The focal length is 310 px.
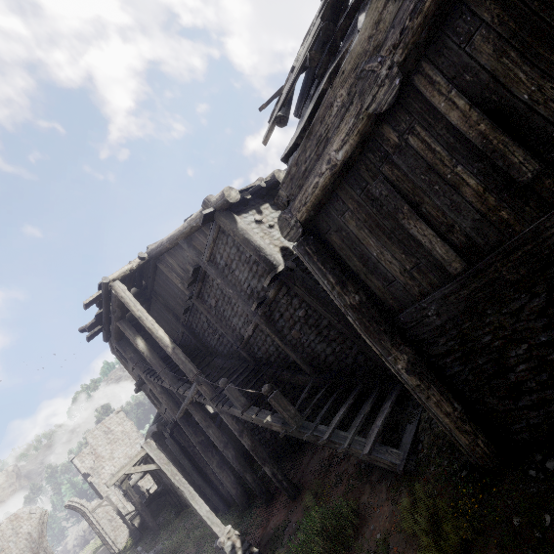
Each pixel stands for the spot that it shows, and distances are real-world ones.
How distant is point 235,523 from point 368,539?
31.5 ft

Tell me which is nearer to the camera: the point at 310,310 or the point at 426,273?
the point at 426,273

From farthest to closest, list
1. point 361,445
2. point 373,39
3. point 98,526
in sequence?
point 98,526 → point 361,445 → point 373,39

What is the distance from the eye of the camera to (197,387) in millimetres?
11378

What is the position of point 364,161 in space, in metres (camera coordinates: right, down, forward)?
(1.18, -1.54, 4.16)

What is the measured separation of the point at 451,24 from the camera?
3020 mm

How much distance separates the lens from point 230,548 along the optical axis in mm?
9018

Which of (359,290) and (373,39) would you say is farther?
(359,290)

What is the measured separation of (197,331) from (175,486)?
633cm

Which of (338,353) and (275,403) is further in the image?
(338,353)

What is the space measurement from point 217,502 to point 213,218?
46.3 ft

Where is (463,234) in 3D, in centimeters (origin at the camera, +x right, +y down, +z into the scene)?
(224, -51, 369)

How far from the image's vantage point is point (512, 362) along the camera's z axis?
3974mm

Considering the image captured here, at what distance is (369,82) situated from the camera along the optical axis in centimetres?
360

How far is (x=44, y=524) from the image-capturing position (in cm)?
2941

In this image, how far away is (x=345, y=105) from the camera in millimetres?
3985

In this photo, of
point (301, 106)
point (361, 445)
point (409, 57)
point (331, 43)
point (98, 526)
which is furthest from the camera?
point (98, 526)

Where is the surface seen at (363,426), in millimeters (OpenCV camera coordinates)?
(2649, 4561, 9438)

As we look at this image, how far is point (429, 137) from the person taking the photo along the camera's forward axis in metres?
3.54

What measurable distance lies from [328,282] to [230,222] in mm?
5419

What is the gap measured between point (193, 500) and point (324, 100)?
11024mm

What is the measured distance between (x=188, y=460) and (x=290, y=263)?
13.2 m

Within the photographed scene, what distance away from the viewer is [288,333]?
405 inches
